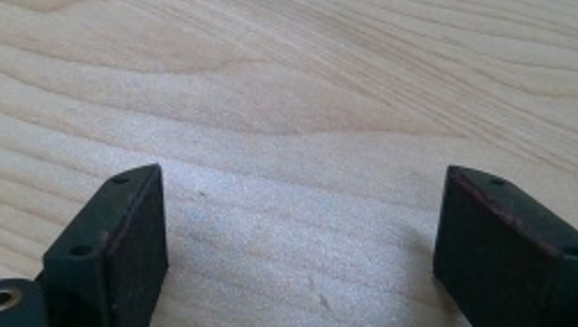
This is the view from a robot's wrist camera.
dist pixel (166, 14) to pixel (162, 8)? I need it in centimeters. 0.3
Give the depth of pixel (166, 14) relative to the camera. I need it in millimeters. 145
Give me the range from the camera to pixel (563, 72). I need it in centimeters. 14.2
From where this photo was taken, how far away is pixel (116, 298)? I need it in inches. 2.6
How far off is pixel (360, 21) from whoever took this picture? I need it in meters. 0.148
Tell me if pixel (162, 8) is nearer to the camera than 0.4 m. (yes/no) yes
